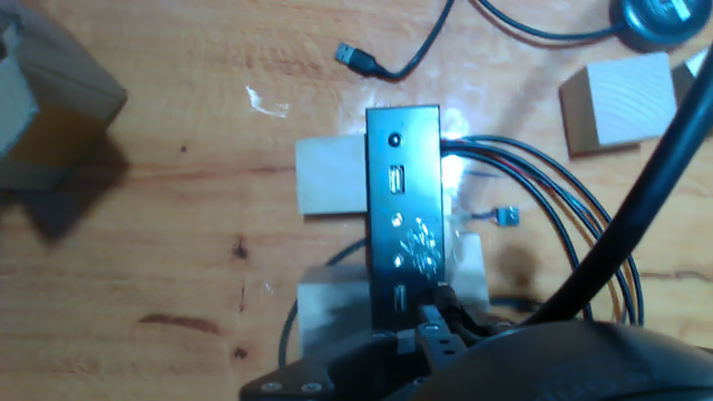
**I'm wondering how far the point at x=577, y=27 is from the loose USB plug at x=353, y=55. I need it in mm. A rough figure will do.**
160

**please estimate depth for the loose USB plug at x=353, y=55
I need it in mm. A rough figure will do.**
360

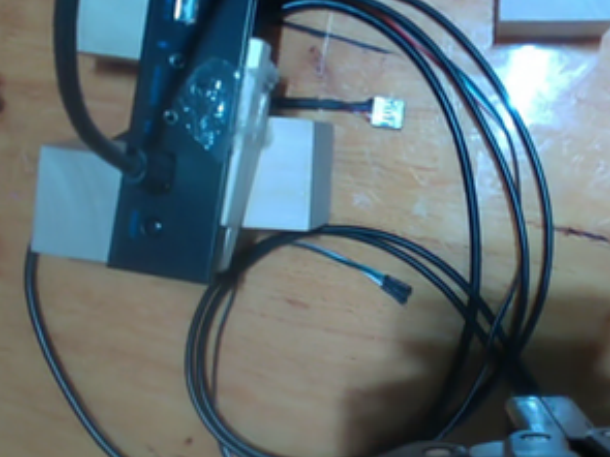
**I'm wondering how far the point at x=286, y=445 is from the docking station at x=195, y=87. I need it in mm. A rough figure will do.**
186

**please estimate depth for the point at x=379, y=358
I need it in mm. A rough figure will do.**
445

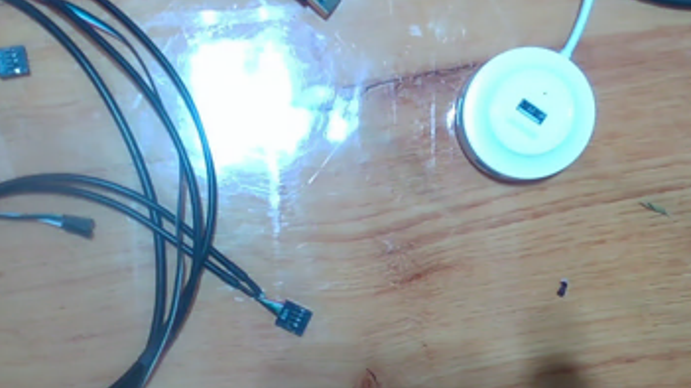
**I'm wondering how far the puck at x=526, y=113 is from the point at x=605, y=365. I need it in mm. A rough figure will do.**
127

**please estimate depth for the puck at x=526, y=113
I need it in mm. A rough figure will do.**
414

